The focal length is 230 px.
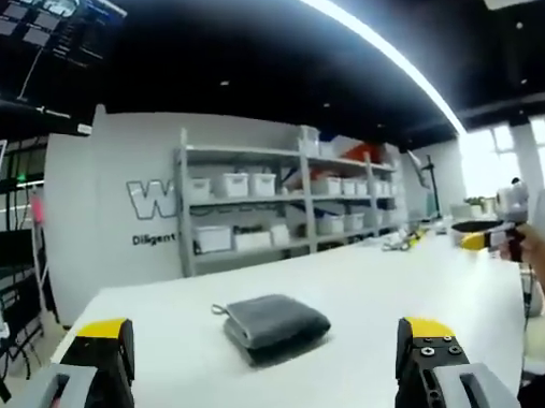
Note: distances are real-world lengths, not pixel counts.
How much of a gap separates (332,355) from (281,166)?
327.2 cm

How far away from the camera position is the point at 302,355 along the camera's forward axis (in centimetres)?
32.3

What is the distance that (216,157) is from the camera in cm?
261.7

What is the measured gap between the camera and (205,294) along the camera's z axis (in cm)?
73.7

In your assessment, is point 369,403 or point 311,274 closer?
point 369,403

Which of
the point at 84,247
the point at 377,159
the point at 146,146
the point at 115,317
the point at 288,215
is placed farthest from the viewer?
the point at 377,159

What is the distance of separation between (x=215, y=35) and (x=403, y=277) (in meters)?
2.44

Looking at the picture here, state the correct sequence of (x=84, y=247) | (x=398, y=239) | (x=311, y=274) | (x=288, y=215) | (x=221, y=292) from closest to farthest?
(x=221, y=292), (x=311, y=274), (x=398, y=239), (x=84, y=247), (x=288, y=215)

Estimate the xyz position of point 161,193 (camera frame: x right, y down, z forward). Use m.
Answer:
(-1.346, -0.143, 2.554)

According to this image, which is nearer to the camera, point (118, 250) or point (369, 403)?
point (369, 403)

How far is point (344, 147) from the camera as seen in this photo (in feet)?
15.08

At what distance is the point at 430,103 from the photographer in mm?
3284

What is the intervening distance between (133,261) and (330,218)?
2.78 m

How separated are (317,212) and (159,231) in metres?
2.55

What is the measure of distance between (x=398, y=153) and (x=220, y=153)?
4784 millimetres

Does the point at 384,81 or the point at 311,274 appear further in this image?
the point at 384,81

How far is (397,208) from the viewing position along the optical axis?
15.350ft

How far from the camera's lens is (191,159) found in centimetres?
253.7

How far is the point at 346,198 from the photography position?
3.33 meters

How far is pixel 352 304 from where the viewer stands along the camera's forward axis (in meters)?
0.52

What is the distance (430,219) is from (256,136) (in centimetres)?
265.7

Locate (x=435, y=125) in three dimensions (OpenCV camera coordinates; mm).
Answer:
(3799, -1910, 4069)

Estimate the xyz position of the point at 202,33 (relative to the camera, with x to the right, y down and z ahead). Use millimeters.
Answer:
(-651, -1694, 1700)
